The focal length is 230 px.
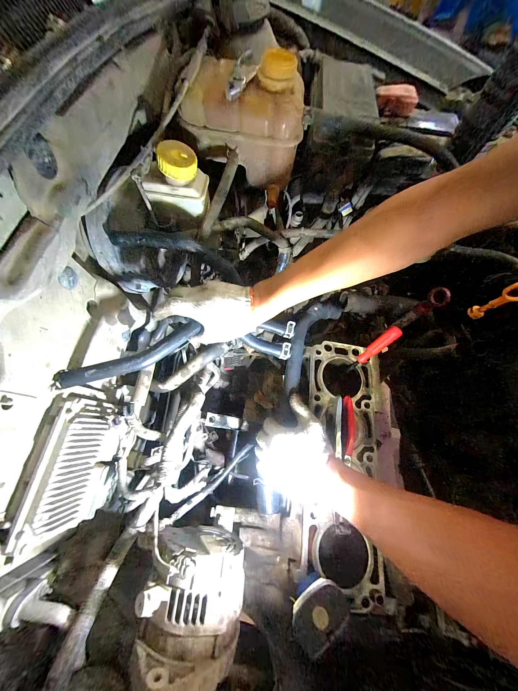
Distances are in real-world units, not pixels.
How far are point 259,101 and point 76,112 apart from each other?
242 mm

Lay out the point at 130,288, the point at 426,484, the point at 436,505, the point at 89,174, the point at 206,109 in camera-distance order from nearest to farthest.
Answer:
the point at 436,505 < the point at 89,174 < the point at 206,109 < the point at 130,288 < the point at 426,484

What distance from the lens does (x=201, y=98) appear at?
319 millimetres

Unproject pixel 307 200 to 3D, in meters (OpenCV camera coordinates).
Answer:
(0.102, -0.307, 0.490)

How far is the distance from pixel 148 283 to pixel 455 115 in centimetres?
75.7

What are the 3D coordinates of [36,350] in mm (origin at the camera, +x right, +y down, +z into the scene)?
(-264, 6, 274)

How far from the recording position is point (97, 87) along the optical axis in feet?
0.780

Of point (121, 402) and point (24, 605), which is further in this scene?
point (121, 402)

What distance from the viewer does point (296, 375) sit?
45.1 cm

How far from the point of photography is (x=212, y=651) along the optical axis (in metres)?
0.274

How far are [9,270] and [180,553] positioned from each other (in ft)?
1.212

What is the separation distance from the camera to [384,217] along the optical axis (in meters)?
0.283

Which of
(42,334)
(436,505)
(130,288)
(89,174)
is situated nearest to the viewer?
(436,505)

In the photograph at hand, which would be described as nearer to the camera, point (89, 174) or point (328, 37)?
point (89, 174)

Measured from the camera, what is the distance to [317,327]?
537mm

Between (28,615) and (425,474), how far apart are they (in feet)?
2.512

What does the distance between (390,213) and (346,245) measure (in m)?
0.057

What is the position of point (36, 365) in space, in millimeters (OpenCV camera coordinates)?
(-267, 24, 277)

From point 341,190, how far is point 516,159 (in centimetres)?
28.2

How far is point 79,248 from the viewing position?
0.367 metres

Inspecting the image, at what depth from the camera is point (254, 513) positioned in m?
0.458

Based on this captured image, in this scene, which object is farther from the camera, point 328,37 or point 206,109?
point 328,37

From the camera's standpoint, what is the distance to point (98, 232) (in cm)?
35.5
